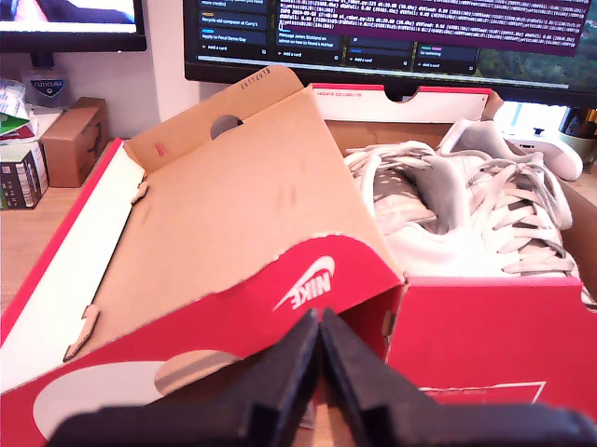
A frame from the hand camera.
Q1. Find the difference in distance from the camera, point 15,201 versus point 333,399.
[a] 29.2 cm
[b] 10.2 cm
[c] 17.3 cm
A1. [a]

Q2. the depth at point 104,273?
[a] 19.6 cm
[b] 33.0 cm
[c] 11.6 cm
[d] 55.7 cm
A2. [b]

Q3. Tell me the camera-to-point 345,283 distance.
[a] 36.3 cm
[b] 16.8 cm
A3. [b]

